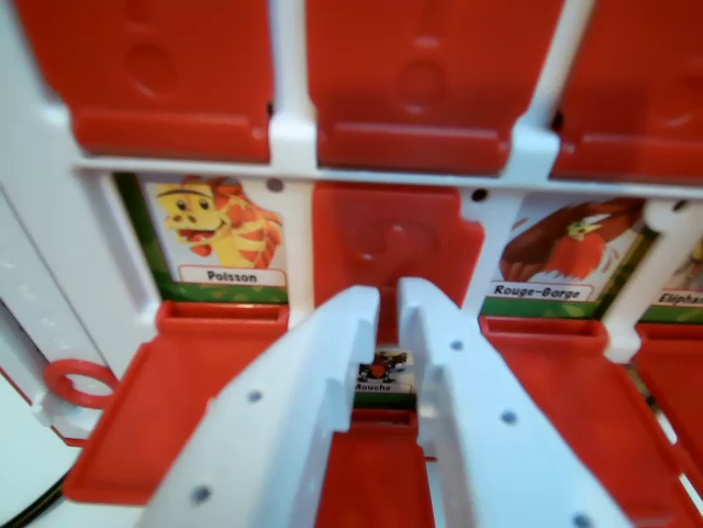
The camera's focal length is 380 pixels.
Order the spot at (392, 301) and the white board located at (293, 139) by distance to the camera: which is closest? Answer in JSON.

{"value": "white board located at (293, 139)"}

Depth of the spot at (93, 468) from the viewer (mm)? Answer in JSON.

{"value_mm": 53}

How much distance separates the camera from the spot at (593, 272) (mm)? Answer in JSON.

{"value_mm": 74}

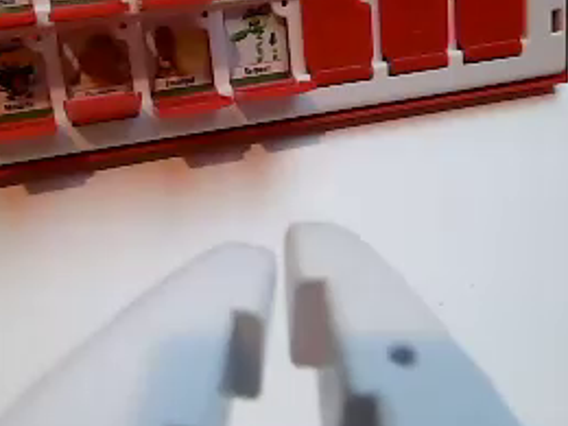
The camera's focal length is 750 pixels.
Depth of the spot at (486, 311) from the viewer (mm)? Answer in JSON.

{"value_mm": 282}

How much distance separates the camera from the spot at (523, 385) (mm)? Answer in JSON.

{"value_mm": 270}

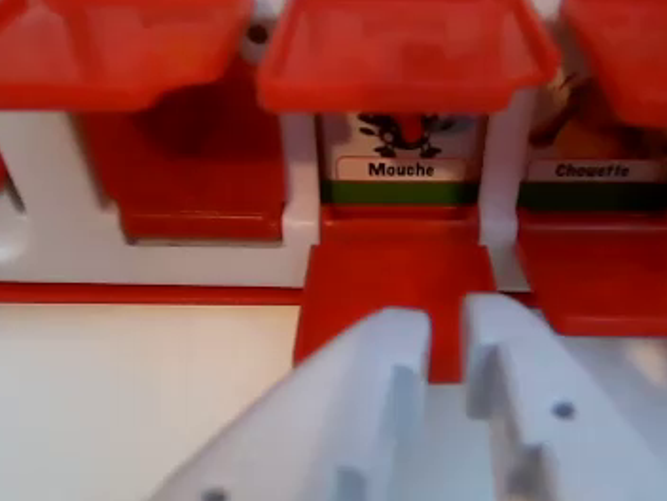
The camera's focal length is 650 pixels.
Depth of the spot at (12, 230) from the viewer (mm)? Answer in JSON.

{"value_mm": 113}

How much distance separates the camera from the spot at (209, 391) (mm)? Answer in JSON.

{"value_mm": 128}

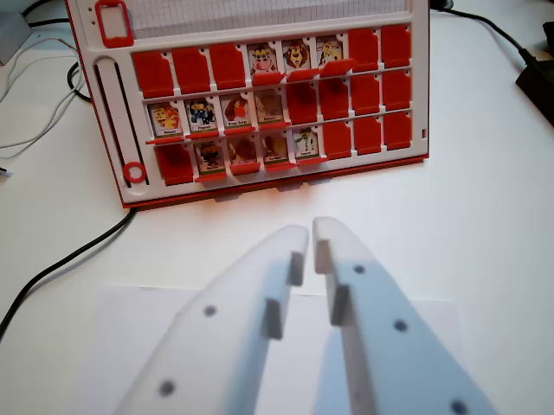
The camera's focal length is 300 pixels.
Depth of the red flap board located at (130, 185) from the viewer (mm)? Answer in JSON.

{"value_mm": 278}

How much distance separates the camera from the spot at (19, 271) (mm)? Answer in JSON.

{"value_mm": 261}

